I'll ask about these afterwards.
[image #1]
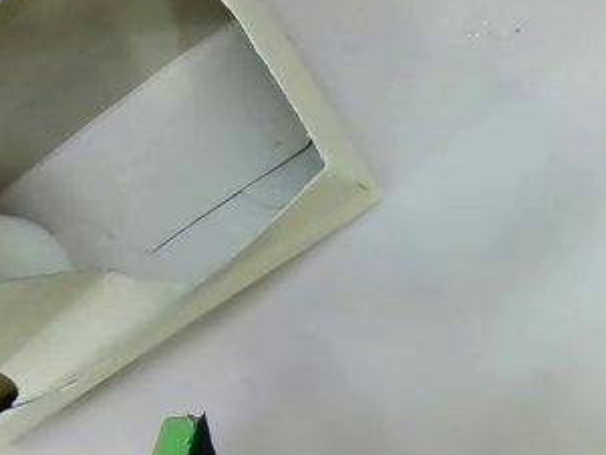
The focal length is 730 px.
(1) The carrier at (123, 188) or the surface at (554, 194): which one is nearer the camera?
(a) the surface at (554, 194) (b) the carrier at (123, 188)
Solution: (a)
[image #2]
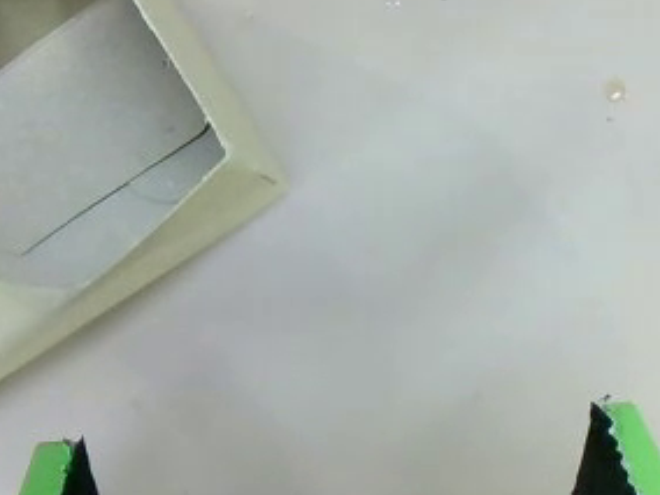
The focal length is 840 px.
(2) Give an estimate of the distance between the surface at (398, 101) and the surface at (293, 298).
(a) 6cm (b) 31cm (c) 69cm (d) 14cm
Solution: (a)
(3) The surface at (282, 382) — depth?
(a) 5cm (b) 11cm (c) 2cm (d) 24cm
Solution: (d)
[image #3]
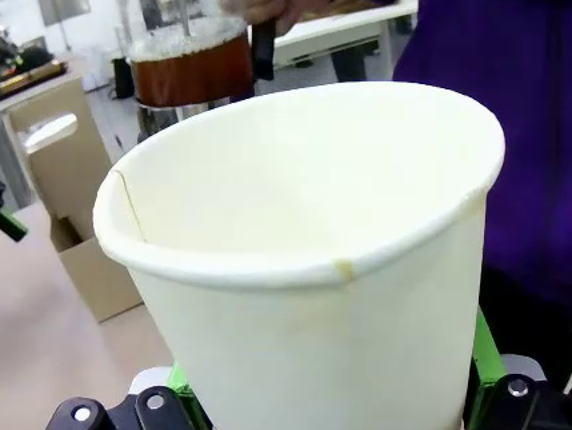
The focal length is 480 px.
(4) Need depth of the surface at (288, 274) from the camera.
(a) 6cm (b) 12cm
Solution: (a)
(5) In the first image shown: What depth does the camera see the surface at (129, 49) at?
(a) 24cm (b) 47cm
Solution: (a)
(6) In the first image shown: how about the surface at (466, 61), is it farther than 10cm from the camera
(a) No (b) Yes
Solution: (b)
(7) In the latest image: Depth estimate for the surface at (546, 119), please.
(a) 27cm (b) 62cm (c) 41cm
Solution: (a)
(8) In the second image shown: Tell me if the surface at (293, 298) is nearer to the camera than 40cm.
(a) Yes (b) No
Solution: (a)
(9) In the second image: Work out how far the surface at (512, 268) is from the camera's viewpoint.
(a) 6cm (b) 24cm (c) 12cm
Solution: (b)
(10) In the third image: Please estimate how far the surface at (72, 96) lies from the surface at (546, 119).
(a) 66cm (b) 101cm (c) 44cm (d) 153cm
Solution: (c)
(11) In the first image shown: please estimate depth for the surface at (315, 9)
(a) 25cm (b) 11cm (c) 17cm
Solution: (a)
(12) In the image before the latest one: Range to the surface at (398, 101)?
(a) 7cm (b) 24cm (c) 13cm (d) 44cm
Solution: (b)
